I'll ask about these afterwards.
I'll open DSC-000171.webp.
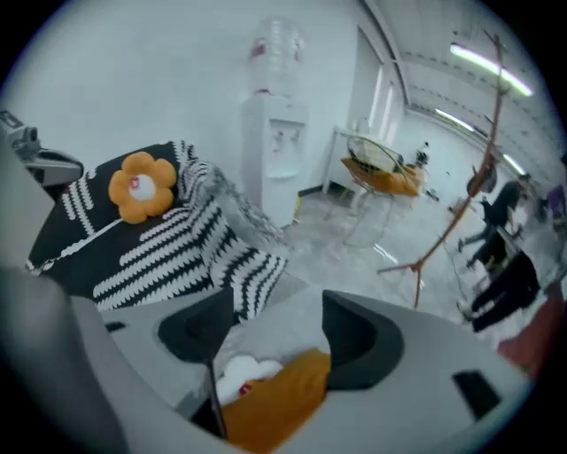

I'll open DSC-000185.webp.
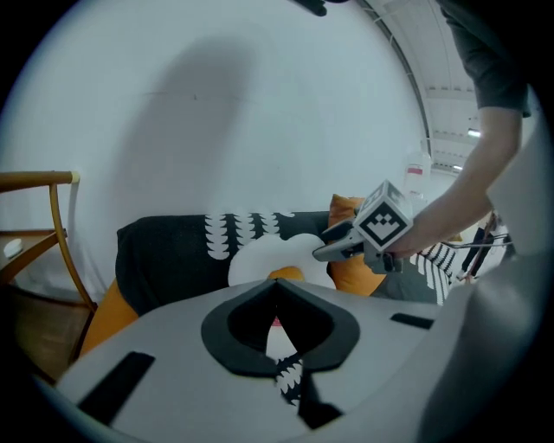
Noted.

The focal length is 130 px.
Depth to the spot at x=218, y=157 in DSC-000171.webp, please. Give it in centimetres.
72.0 cm.

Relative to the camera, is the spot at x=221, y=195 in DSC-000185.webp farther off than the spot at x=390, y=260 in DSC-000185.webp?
Yes.

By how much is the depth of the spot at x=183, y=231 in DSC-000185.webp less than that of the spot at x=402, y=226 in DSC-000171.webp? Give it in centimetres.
109.5 cm.

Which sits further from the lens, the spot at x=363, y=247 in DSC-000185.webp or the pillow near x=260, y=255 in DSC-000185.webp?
The pillow near x=260, y=255 in DSC-000185.webp.

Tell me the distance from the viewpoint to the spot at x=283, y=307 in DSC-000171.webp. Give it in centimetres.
62.2 cm.

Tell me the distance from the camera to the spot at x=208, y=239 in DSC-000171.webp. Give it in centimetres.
28.8 cm.

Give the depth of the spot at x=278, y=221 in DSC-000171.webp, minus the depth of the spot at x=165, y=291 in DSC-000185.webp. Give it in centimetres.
80.8 cm.

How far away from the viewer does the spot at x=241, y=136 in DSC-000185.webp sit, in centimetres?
29.1 cm.

